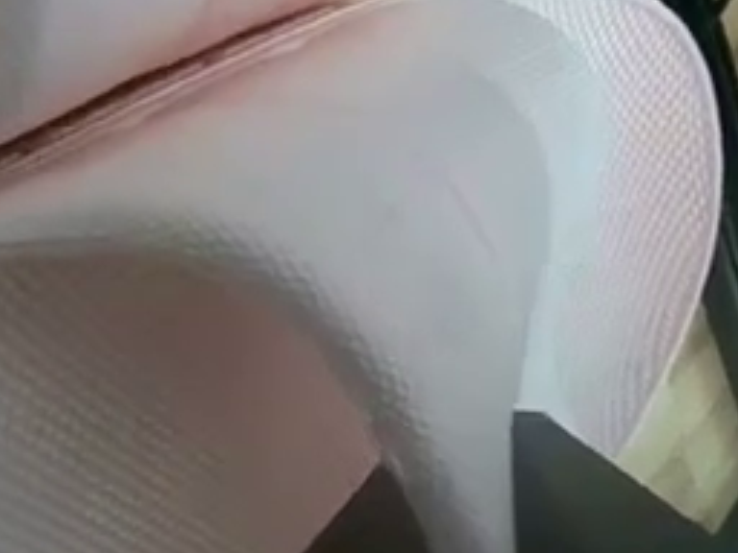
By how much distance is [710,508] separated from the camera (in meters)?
0.506

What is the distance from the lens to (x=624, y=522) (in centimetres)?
7.6

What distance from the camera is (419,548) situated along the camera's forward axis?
0.236ft

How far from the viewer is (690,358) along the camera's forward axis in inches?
19.76
